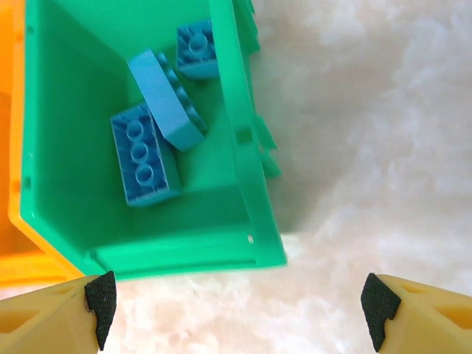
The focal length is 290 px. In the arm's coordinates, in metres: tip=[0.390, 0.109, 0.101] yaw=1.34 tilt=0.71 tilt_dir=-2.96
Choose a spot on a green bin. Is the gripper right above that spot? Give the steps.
Green bin: pixel (236, 110)
Spot straight below the gripper: (275, 269)
Offset right in the picture ≈ -0.004 m
Offset up in the picture ≈ 0.066 m
Picture right, in the arm's axes = (cos(yaw), sin(yaw)) = (cos(1.34), sin(1.34)) = (0.229, 0.973)
Picture up, in the arm's axes = (-sin(yaw), cos(yaw)) = (-0.973, 0.229)
Move = offset right × picture right + offset up × picture up = -0.004 × (0.229, 0.973) + 0.066 × (-0.973, 0.229) = (-0.065, 0.011) m
Goal = tip + move = (0.390, 0.109) + (-0.065, 0.011) = (0.325, 0.120) m
Distance to move = √((-0.065)² + 0.011²) = 0.066 m
Lined up (within 0.02 m)? 0.066 ≥ 0.02, so no
